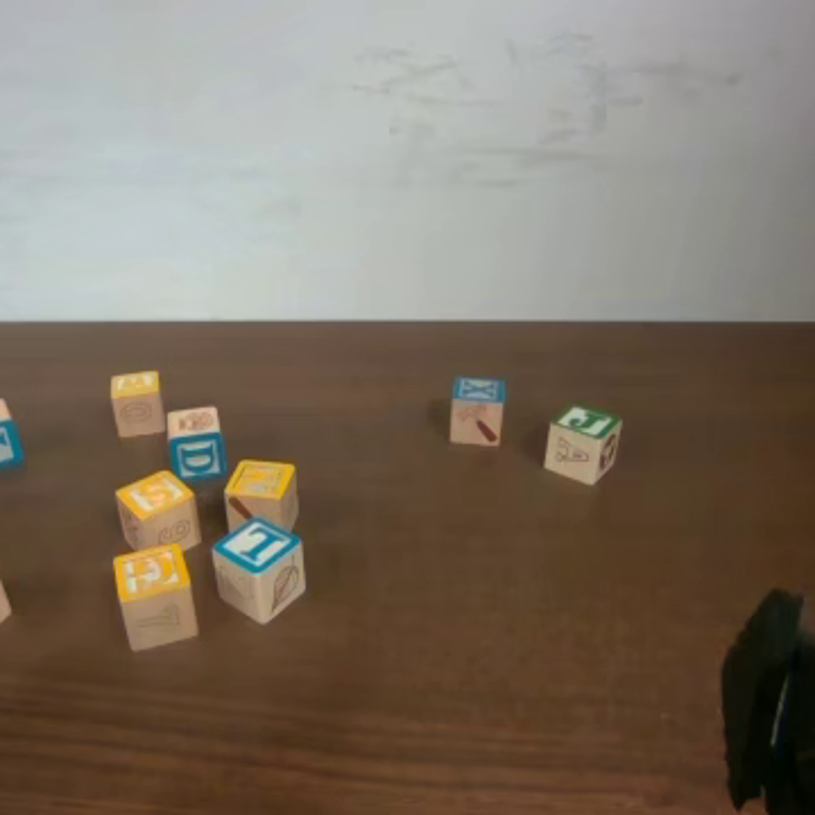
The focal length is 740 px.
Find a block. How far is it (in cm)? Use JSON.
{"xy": [152, 578], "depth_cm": 31.5}
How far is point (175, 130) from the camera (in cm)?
56.7
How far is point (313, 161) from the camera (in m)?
0.569
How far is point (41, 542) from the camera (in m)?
0.389
